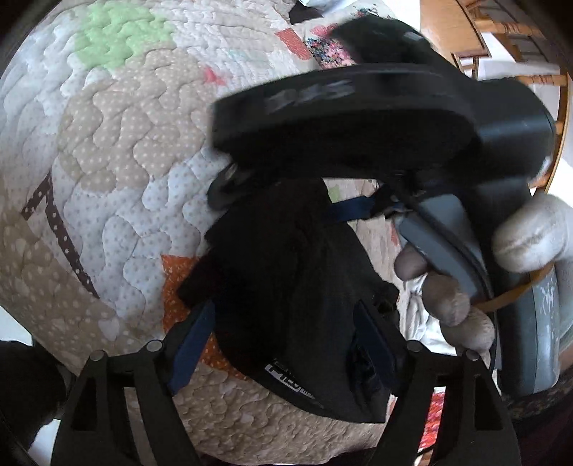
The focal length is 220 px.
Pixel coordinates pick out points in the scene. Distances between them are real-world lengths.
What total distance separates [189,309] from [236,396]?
8.1 cm

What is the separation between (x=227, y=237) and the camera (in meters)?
0.133

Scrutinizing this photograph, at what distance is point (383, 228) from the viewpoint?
490 mm

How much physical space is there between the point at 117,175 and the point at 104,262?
43mm

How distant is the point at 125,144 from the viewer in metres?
0.083

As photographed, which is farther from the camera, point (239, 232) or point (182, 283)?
point (239, 232)

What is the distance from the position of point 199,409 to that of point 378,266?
0.382 metres

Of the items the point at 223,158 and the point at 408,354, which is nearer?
the point at 408,354

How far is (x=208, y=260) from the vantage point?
0.125 metres

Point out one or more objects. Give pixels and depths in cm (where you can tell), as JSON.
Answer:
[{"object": "patchwork quilt", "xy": [118, 151], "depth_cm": 8.0}, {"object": "wooden chair", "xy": [501, 43]}, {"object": "black pants", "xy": [286, 286]}]

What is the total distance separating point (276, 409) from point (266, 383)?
0.156 feet

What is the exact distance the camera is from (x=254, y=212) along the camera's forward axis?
14.6 cm

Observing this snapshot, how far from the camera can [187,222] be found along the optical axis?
0.116 metres

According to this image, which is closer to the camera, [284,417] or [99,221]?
[99,221]

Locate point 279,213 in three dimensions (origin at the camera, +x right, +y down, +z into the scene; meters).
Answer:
(-0.005, -0.020, 0.161)

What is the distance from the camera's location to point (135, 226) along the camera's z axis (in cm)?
9.2

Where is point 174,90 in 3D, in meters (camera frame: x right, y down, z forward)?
(-0.074, -0.101, 0.108)

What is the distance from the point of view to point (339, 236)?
21.7 cm
